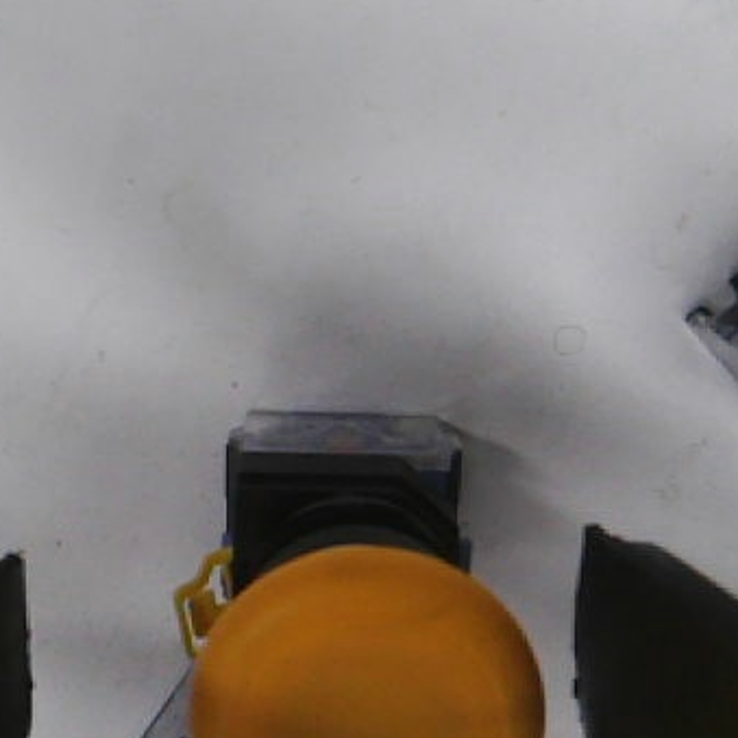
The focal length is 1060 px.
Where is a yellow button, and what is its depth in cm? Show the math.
Pixel: (369, 702)
Endpoints: (192, 714), (543, 714)
Size in pixels = 543 - 192 = 351 px
Actual size ≈ 3.8 cm
Distance from the camera = focal length × actual size / size in pixels = 1060 × 3.8 / 351 = 11.5 cm
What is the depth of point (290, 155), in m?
0.174
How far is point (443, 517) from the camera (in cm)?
15.1
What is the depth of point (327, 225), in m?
0.177
